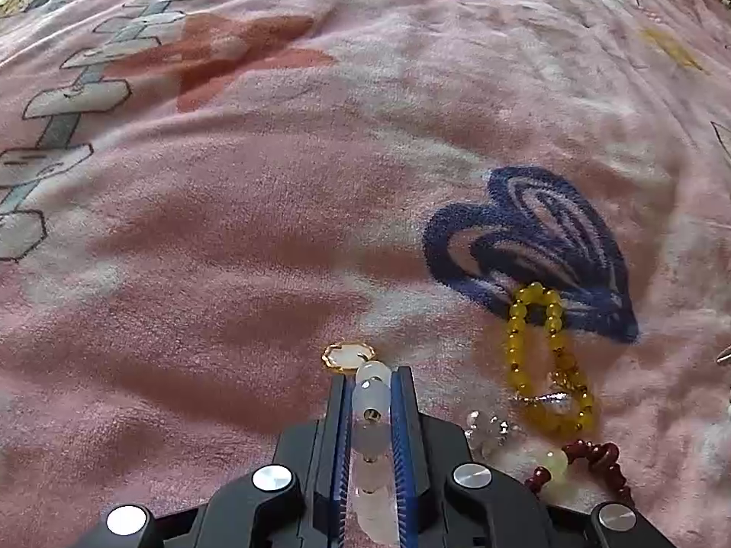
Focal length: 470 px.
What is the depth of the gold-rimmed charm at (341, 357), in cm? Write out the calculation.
Real size ~ 2.0 cm
Opposite edges: (321, 357), (371, 359)
Size in the image = sqrt((371 - 321)**2 + (359 - 357)**2) = 50 px
Distance from the camera = focal length * real size / size in the image = 470 * 2.0 / 50 = 18.8 cm
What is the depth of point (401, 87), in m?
0.293
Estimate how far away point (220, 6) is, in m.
0.356
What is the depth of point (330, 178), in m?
0.236
